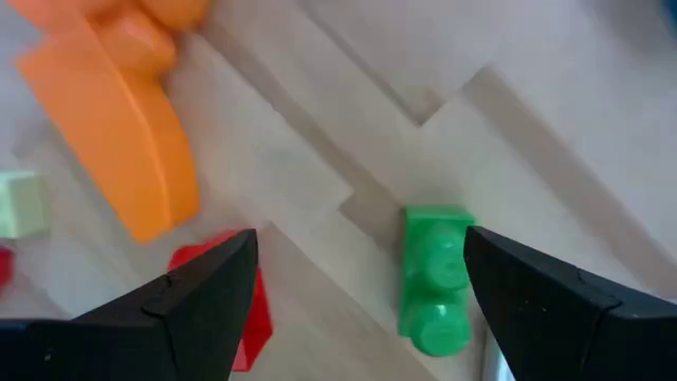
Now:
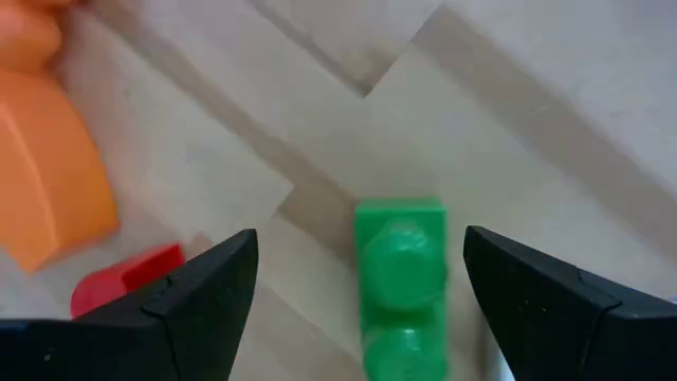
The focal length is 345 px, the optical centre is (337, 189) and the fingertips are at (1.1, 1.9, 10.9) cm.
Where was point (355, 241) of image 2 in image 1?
[404, 237]
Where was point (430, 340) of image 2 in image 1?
[458, 313]
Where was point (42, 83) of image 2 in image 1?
[155, 90]
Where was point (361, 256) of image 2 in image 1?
[409, 250]
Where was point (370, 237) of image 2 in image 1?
[421, 236]
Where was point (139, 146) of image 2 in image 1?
[226, 146]
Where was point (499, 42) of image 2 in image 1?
[526, 100]
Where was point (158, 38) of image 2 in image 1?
[255, 63]
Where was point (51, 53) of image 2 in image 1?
[166, 67]
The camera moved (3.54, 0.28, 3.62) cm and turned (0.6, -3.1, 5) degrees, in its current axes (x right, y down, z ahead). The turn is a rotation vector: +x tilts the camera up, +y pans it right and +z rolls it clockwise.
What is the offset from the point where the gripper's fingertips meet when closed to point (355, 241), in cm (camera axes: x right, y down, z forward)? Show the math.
In image 1: (404, 237)
Lens distortion: small
With the camera's turn undone = (404, 237) rotated by (-0.6, 3.1, -5) degrees = (428, 234)
Shift in x = 428 − 355 = 73 px
Pixels from centre = 428 − 337 = 91 px
Depth = (focal length × move right − pixels from centre × move ahead) ÷ shift = (345 × 3.54 − 91 × 3.62) ÷ 73 = (1221.3 − 329.42) ÷ 73 = 891.88 ÷ 73 = 12.2 cm
Right of the camera = (x − centre x) × depth ÷ focal length = (355 − 337) × 12.2 ÷ 345 = 0.6 cm
Down from the camera = (y − centre y) × depth ÷ focal length = (241 − 189) × 12.2 ÷ 345 = 1.8 cm
Offset = (right, down, depth) − fingertips = (0.6, 1.8, 12.2) − (1.1, 1.9, 10.9) = (-0.5, -0.1, 1.3) cm
Is that point where the fingertips would close? maybe
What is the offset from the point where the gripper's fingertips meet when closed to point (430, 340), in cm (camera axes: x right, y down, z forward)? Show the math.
In image 1: (458, 313)
Lens distortion: small
With the camera's turn undone = (458, 313) rotated by (-0.6, 3.1, -5) degrees = (491, 308)
Shift in x = 491 − 430 = 61 px
Pixels from centre = 491 − 337 = 154 px
Depth = (focal length × move right − pixels from centre × move ahead) ÷ shift = (345 × 3.54 − 154 × 3.62) ÷ 61 = (1221.3 − 557.48) ÷ 61 = 663.82 ÷ 61 = 10.9 cm
Right of the camera = (x − centre x) × depth ÷ focal length = (430 − 337) × 10.9 ÷ 345 = 2.9 cm
Down from the camera = (y − centre y) × depth ÷ focal length = (340 − 189) × 10.9 ÷ 345 = 4.8 cm
Offset = (right, down, depth) − fingertips = (2.9, 4.8, 10.9) − (1.1, 1.9, 10.9) = (1.8, 2.9, 0.0) cm
Is that point where the fingertips would close? no
